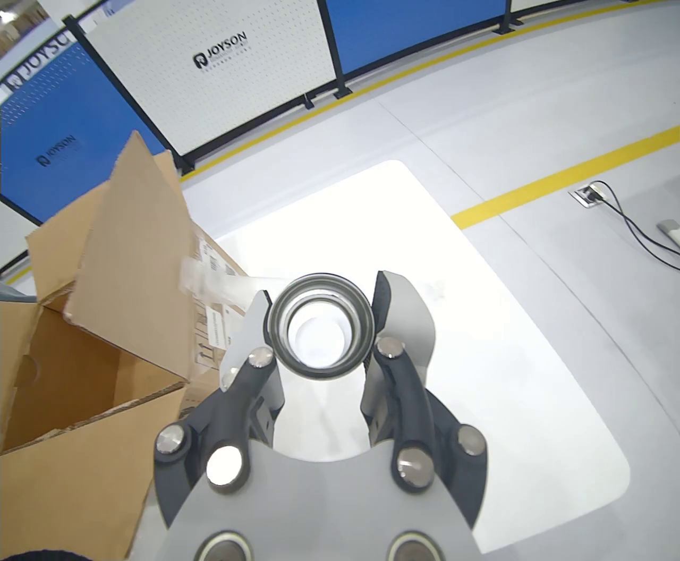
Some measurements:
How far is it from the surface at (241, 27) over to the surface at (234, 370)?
Roughly 93.3 in.
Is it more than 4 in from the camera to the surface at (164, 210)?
Yep.
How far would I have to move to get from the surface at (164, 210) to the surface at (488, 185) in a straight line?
Roughly 54.2 in.
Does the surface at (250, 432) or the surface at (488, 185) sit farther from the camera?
The surface at (488, 185).
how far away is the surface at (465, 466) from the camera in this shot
Roughly 2.4 in.
